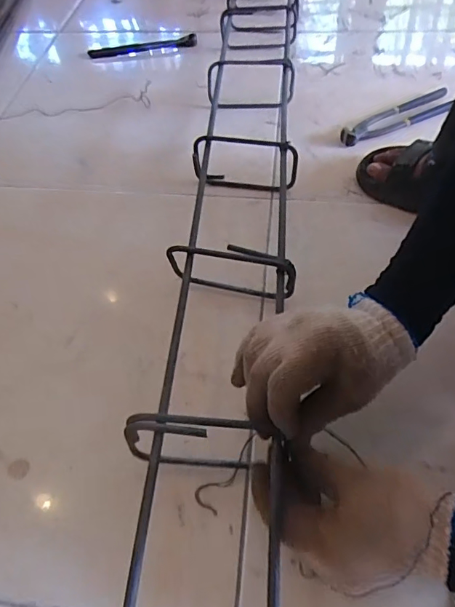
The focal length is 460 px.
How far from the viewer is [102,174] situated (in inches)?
27.07

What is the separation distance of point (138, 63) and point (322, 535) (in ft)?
2.780

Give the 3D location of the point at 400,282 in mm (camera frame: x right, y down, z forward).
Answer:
(153, -19, 414)

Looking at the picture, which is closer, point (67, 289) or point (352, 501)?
point (352, 501)

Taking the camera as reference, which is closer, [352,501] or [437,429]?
[352,501]

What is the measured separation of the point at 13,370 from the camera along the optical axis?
528mm

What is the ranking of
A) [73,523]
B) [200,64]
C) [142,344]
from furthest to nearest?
[200,64], [142,344], [73,523]

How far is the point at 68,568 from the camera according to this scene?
40.9 centimetres

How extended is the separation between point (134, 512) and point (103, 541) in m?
0.034

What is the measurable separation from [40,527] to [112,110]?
0.646 meters

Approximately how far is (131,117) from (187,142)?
4.72 inches

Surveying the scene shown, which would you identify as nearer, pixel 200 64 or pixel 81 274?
pixel 81 274

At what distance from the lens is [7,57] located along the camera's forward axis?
0.912 metres

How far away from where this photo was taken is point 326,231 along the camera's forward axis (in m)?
0.614

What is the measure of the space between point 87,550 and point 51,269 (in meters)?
0.342

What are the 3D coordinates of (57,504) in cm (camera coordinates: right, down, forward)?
(-15.9, 18.5, 43.7)

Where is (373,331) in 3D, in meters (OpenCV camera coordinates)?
(0.116, 0.022, 0.376)

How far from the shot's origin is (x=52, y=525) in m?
0.427

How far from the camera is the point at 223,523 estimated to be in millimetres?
428

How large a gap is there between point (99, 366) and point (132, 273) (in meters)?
0.136

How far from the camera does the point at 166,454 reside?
17.55 inches

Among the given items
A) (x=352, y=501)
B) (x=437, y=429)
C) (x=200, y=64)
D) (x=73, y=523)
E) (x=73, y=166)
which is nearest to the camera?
(x=352, y=501)

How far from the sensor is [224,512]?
1.418 feet
